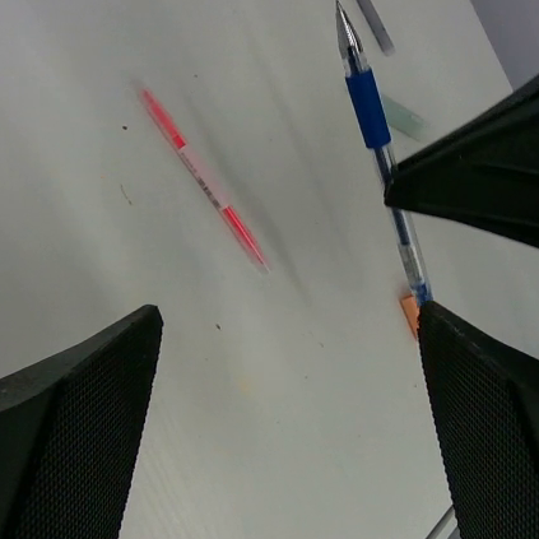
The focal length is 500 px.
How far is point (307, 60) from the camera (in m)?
0.436
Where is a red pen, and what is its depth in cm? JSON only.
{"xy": [161, 116], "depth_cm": 32.7}
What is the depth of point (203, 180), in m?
0.332
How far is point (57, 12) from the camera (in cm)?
30.8
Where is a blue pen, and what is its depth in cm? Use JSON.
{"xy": [362, 84], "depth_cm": 18.2}
